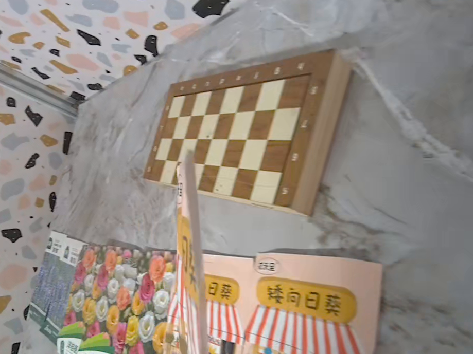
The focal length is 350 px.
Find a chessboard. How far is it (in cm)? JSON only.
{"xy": [253, 118], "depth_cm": 31.4}
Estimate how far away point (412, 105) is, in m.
0.24
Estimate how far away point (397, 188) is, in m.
0.24
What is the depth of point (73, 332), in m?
0.55
